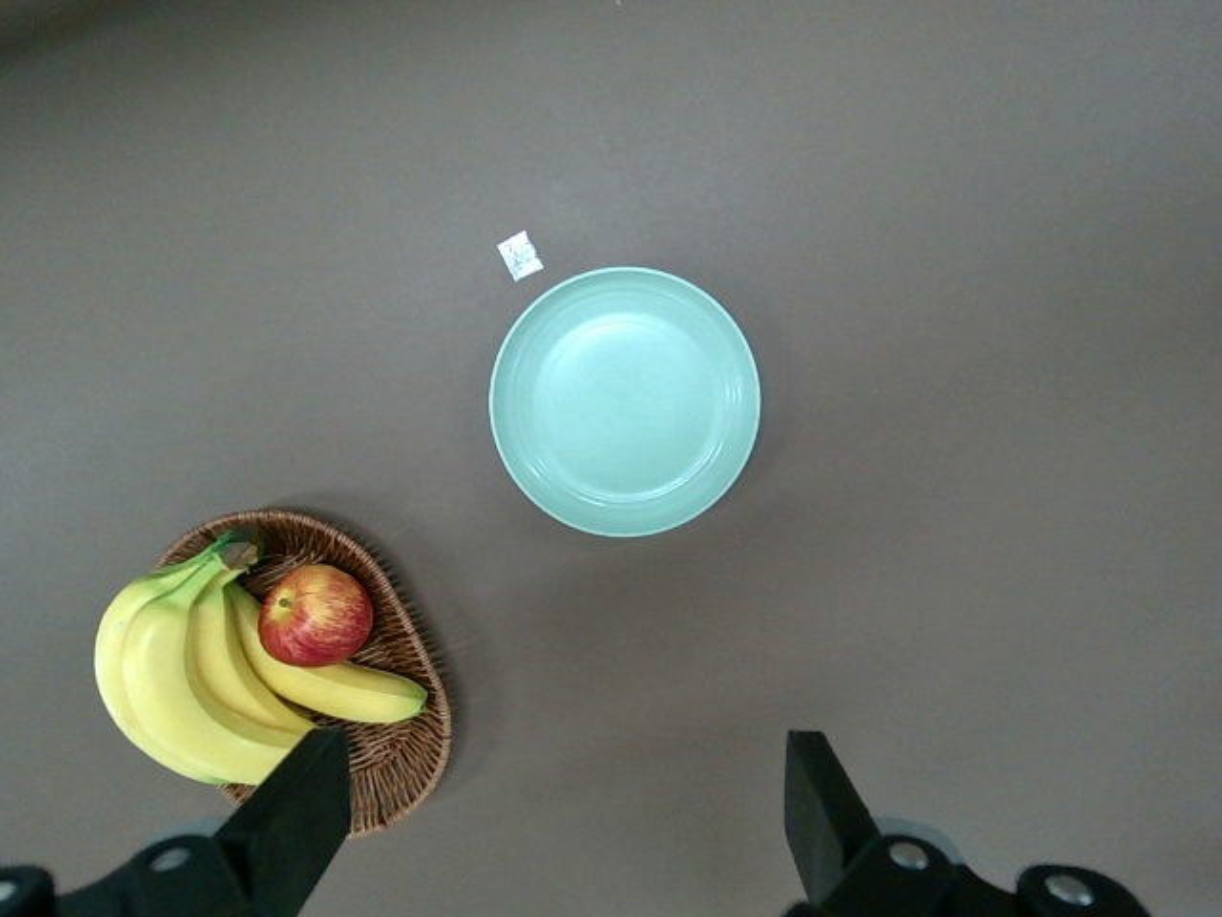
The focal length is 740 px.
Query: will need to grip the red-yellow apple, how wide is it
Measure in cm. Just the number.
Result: 7.6
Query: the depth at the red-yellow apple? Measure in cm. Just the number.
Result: 52.3
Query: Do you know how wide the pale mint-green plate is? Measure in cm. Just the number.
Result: 19.7
